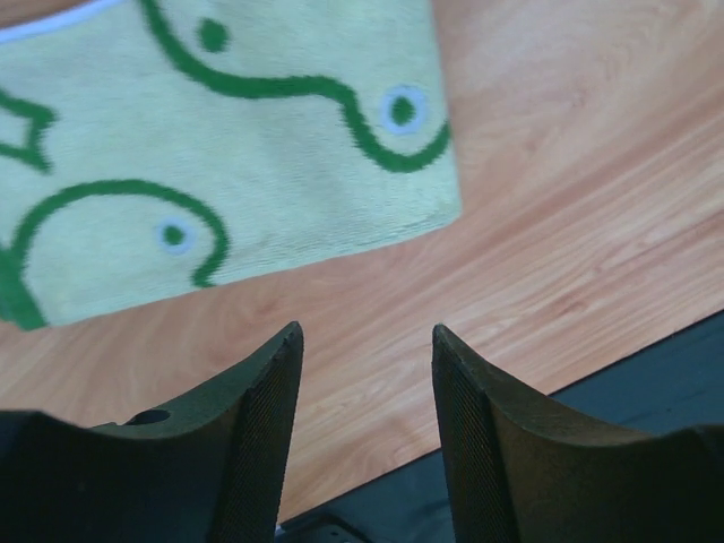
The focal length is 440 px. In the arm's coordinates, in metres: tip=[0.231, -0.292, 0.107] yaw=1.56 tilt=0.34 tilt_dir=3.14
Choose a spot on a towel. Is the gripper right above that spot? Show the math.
Towel: at (195, 144)
Going straight down, the gripper lands at: (368, 242)
Error right in the picture ≈ -0.074 m
Error up in the picture ≈ 0.046 m
Picture right, in the arm's axes = (cos(yaw), sin(yaw)) = (cos(1.56), sin(1.56)) = (0.011, 1.000)
Picture up, in the arm's axes = (-sin(yaw), cos(yaw)) = (-1.000, 0.011)
Move = error right × picture right + error up × picture up = -0.074 × (0.011, 1.000) + 0.046 × (-1.000, 0.011) = (-0.047, -0.073) m
Target = tip + move = (0.231, -0.292) + (-0.047, -0.073) = (0.184, -0.365) m
Length of the move = √((-0.047)² + (-0.073)²) = 0.087 m
Lined up (within 0.02 m)? 0.087 ≥ 0.02, so no
